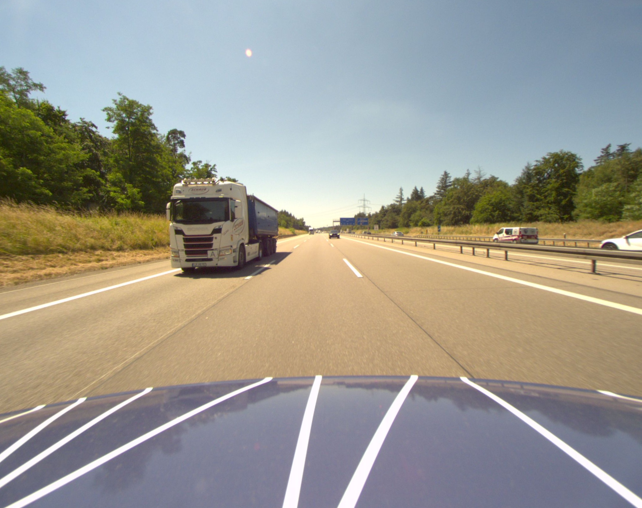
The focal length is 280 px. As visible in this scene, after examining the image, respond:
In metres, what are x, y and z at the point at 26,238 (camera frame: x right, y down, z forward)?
(-12.57, -0.67, 11.88)

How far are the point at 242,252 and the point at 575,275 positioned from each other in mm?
12096

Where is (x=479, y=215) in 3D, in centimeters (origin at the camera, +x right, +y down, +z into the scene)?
(4111, -1010, 7336)

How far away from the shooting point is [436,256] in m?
16.5

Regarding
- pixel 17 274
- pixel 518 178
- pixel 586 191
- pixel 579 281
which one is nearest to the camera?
pixel 579 281

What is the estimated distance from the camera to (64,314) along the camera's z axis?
6410 millimetres

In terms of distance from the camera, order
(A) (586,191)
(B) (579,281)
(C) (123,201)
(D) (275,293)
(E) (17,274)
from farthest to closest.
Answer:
(A) (586,191), (C) (123,201), (E) (17,274), (B) (579,281), (D) (275,293)

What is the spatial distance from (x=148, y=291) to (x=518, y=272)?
483 inches

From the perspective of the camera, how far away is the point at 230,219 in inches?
423

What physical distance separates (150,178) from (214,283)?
33.5 meters

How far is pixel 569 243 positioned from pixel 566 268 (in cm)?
2785

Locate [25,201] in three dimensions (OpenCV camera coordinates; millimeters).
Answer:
(-20171, -3587, 18843)

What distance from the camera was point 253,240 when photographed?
14.6 meters

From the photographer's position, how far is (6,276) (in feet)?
32.9

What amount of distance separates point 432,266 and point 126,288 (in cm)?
1152

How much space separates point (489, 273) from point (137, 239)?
20.5 m

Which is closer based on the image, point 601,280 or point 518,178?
point 601,280

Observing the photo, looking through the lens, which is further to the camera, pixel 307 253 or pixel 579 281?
pixel 307 253

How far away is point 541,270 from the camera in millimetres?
10657

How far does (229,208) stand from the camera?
35.3ft

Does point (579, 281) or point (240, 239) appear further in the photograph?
point (240, 239)

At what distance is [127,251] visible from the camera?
17.4 m

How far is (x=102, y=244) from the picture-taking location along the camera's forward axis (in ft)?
51.8
